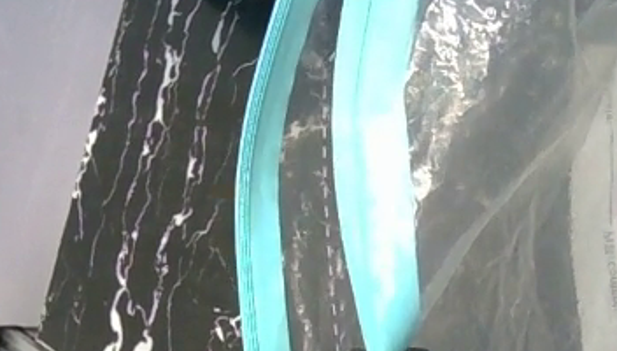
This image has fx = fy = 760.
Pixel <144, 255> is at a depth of 0.611 m.
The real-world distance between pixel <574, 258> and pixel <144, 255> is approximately 0.385 m.
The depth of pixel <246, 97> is 0.566 m.
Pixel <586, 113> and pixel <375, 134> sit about 0.215 m from each other.
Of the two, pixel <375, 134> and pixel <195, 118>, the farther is pixel <195, 118>.
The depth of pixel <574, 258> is 0.308 m.
